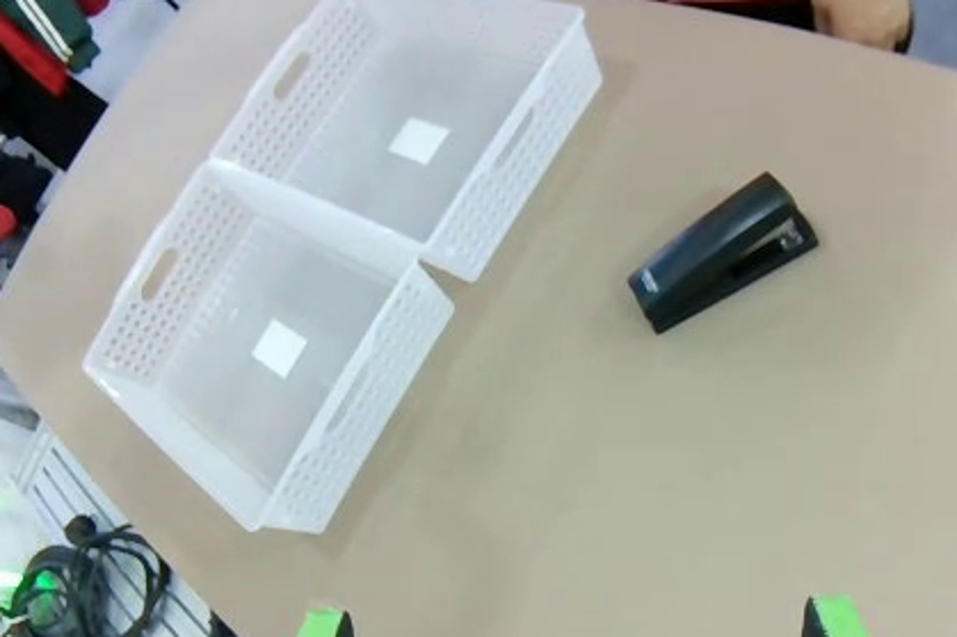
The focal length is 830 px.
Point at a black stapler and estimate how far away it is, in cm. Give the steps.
Position in the image: (752, 234)
Edge pixels: (638, 300), (795, 206)
Apparent size = sqrt((795 - 638)**2 + (300 - 206)**2) = 183 px
True size ~ 11.0 cm
Depth = focal length * true size / apparent size = 830 * 11.0 / 183 = 49.9 cm
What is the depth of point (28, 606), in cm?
82.6
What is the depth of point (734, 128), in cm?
55.6
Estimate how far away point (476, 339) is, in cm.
58.0
